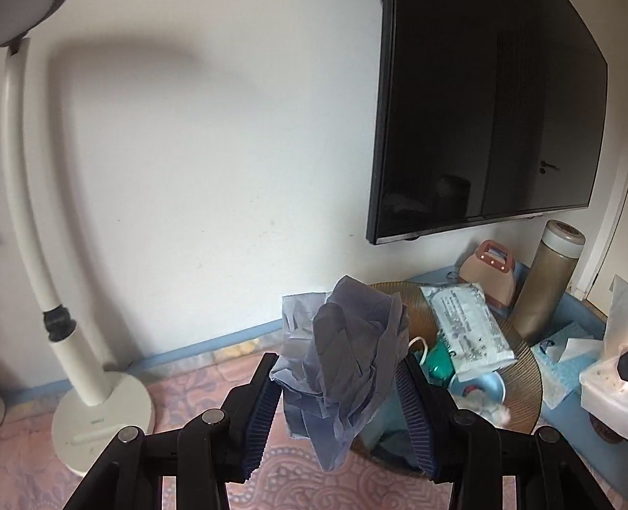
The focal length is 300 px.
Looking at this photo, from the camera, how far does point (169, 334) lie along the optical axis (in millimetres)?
367

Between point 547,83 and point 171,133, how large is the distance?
0.583 metres

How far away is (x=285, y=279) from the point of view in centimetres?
41.9

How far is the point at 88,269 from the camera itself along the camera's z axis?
27.9 cm

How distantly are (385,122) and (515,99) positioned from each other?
253 mm

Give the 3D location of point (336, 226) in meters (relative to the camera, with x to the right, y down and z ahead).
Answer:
(0.032, -0.041, 0.418)

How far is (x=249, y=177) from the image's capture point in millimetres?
333

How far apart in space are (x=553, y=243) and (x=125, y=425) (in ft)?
1.919

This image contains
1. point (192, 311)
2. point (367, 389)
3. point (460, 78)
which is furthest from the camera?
point (192, 311)

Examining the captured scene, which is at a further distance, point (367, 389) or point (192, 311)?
point (192, 311)

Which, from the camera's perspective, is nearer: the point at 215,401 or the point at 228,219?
the point at 215,401

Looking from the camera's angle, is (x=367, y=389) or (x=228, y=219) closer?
(x=367, y=389)

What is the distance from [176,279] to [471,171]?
1.315ft

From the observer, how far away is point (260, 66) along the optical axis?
27.6 centimetres

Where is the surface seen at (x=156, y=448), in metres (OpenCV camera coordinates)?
(-0.046, 0.052, 0.061)

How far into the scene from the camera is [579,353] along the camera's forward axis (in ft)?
0.791

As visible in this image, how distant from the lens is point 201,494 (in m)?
0.043

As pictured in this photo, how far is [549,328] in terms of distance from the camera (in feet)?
1.295

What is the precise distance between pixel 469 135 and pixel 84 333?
55.5 centimetres

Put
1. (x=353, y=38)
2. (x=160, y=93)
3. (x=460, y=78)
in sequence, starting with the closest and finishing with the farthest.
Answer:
(x=160, y=93)
(x=460, y=78)
(x=353, y=38)

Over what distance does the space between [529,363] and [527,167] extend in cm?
33.8

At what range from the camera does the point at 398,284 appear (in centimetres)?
38.6

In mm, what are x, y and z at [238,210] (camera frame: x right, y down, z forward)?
(-90, -53, 344)
